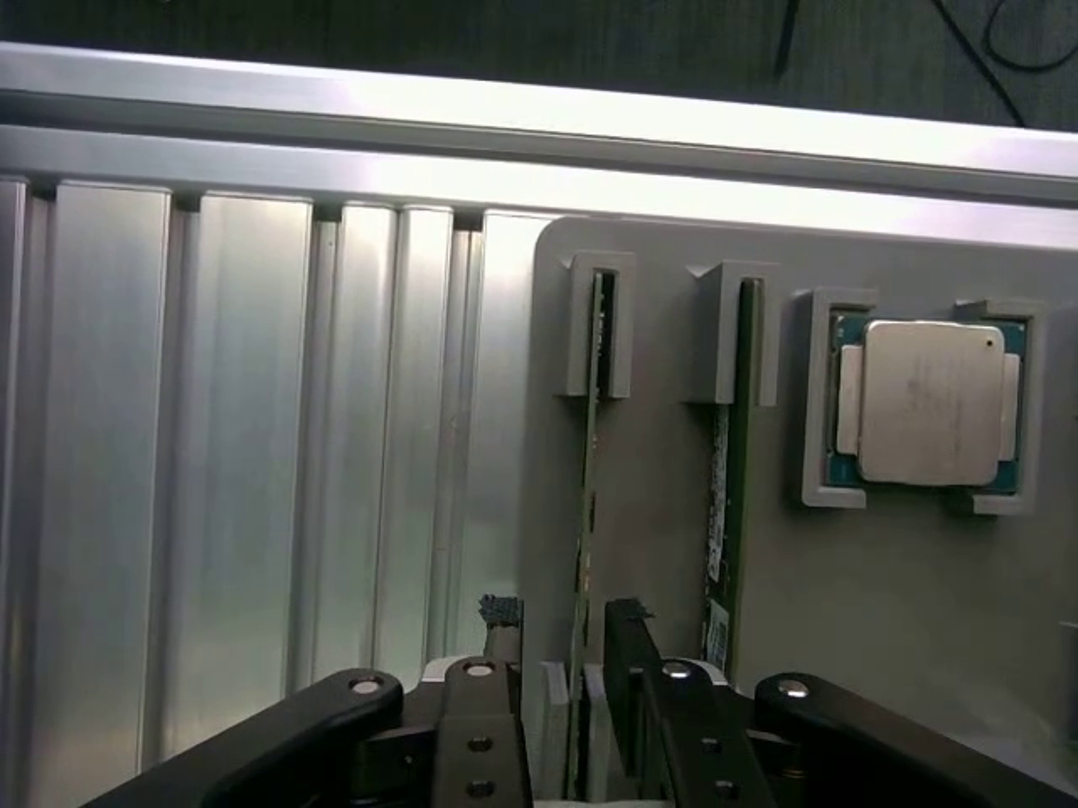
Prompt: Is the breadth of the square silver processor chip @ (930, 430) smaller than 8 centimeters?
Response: yes

